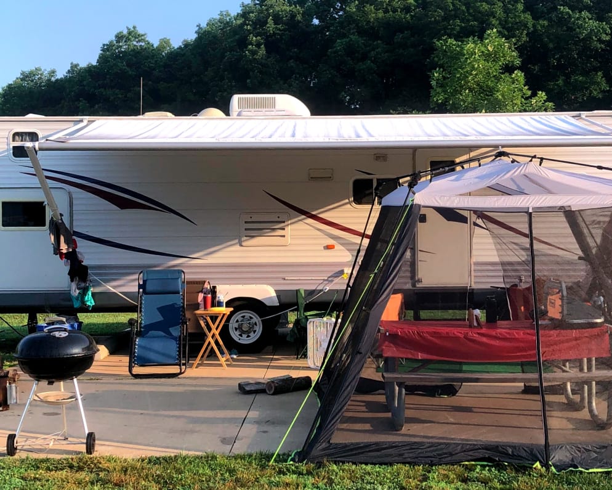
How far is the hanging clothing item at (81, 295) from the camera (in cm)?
708.6
